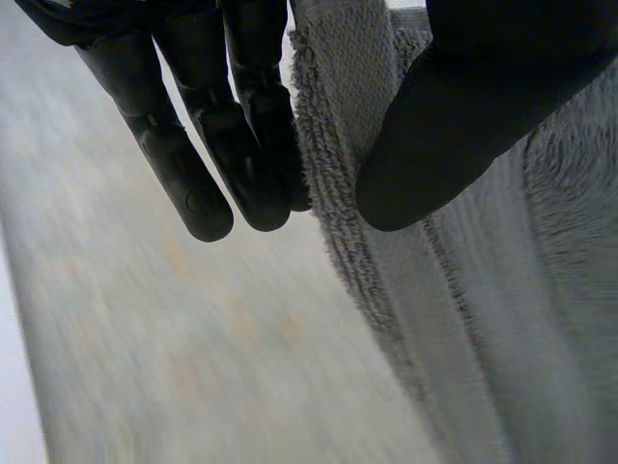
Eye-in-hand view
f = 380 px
Query: Distance, the point at (98, 362) to the point at (286, 335)? Use inches.
Result: Around 9.8 inches.
Query: What's the spatial distance between the point at (99, 363) and the point at (34, 366)? Use inches.
Result: 3.4 inches or so.
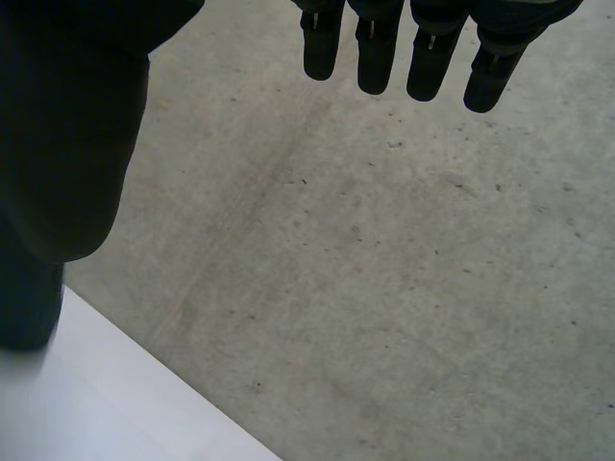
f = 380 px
Query: Distance, the point at (154, 195) to the point at (505, 166)? Use inches.
Result: Around 25.5 inches.
Query: What's the spatial distance between the point at (244, 393) and the point at (132, 433)? Use inches.
Result: 8.7 inches or so.
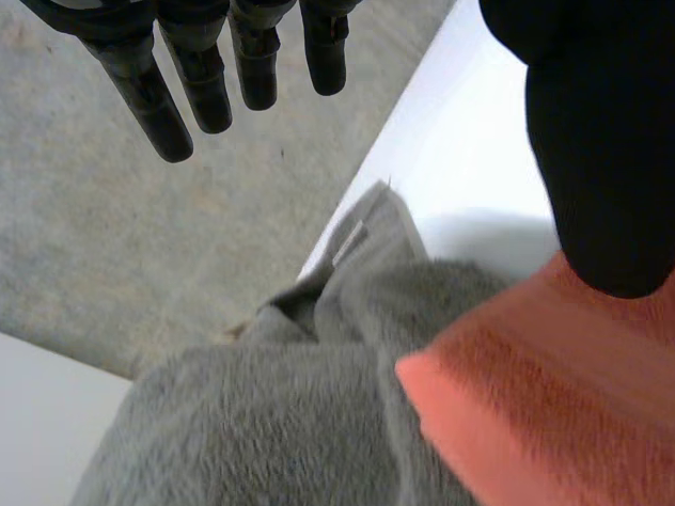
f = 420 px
Query: Distance, the point at (109, 378) to the point at (114, 253)? Use inches.
Result: Around 6.3 inches.
Query: What's the spatial distance between the point at (110, 217) and the point at (331, 315)? Use inches.
Result: 14.1 inches or so.
